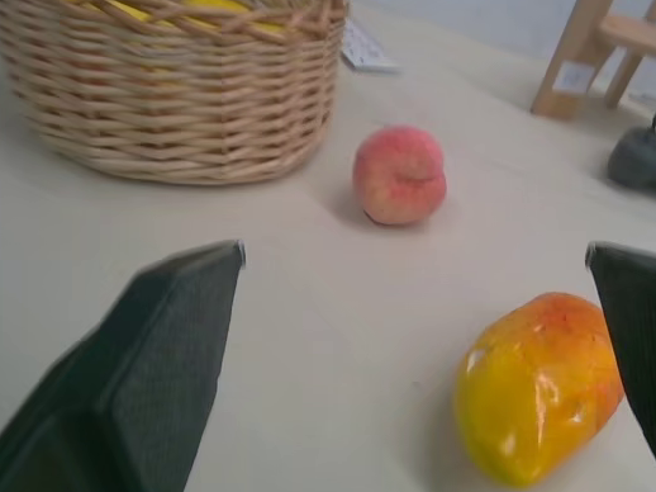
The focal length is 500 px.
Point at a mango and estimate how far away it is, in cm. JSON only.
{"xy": [540, 388], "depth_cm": 18.4}
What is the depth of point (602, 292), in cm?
9.8
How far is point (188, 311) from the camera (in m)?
0.073
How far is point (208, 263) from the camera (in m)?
0.082
